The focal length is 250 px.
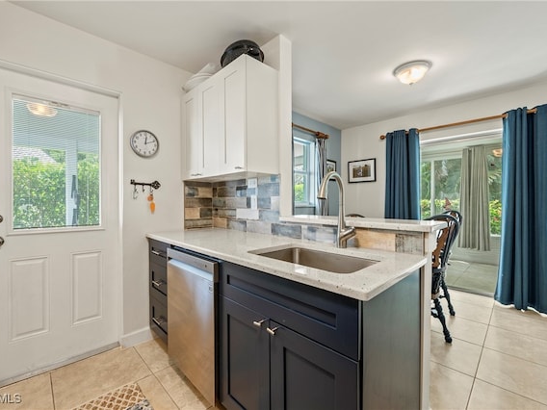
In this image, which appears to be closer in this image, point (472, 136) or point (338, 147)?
point (472, 136)

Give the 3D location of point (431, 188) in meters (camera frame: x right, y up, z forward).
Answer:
(2.61, 0.28, 4.30)

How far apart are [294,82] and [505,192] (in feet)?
8.67

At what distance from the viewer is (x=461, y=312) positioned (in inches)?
108

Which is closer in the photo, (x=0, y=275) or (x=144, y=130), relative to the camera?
(x=0, y=275)

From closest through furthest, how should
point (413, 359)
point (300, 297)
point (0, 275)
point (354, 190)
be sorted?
point (300, 297)
point (413, 359)
point (0, 275)
point (354, 190)

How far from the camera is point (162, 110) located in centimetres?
226

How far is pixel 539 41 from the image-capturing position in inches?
83.4

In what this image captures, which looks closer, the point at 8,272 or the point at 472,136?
the point at 8,272

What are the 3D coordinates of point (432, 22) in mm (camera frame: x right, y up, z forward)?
(1140, 1313, 1865)

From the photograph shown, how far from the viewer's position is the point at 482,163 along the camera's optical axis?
13.7 ft

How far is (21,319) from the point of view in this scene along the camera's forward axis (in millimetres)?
1641

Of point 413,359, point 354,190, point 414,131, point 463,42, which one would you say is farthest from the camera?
point 354,190

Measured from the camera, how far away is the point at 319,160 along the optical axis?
3870 mm

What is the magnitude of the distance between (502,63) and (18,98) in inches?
156

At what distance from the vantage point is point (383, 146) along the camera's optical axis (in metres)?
4.03

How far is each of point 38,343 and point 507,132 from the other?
4.76 metres

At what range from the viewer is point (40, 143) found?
173 cm

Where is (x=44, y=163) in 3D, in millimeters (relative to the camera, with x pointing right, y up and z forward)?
(-1647, 302, 1742)

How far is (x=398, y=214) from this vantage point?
3787 millimetres

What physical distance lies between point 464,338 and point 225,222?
2347 mm

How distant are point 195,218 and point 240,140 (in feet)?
3.62

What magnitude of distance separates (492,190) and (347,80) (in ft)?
10.4
